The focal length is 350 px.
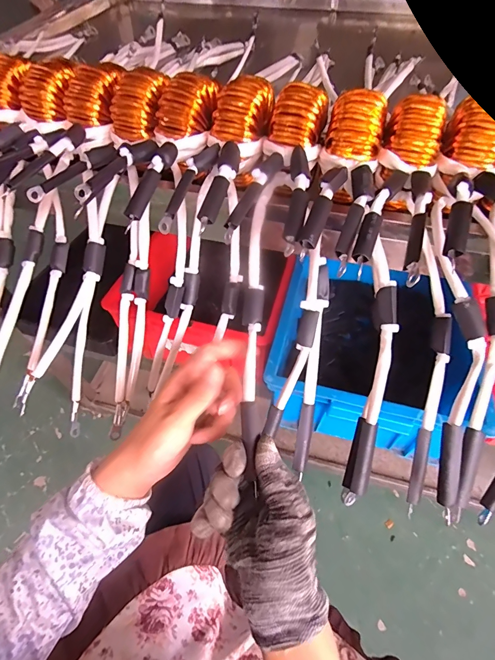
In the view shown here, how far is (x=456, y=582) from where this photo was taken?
96.3 centimetres

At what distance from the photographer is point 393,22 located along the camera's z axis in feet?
2.679

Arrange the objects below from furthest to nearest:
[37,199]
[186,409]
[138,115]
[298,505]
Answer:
[138,115], [37,199], [186,409], [298,505]

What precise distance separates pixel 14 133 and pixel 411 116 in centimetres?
38.7

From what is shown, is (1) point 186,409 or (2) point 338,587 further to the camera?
(2) point 338,587

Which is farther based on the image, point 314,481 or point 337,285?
point 314,481

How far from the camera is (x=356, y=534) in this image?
103.5 centimetres

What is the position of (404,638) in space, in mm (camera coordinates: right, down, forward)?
(403, 794, 903)

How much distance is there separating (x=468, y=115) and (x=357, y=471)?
314 millimetres

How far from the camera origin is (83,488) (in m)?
0.284

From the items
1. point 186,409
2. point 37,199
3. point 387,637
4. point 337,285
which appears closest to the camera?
point 186,409

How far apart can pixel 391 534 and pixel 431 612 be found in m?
0.188

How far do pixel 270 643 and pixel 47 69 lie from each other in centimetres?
54.5

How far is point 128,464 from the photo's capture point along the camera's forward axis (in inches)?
11.03

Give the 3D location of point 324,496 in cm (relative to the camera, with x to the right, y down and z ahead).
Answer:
(23.9, 51.8, 109.1)

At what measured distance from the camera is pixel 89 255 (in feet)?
1.143

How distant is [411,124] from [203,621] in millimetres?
585

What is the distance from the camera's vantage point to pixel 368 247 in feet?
0.848

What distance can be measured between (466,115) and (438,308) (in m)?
0.163

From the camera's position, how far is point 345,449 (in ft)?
3.321

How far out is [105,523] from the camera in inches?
10.86

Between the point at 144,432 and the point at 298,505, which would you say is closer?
the point at 298,505

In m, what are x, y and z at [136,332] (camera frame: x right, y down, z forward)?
(-0.116, 0.002, 0.365)
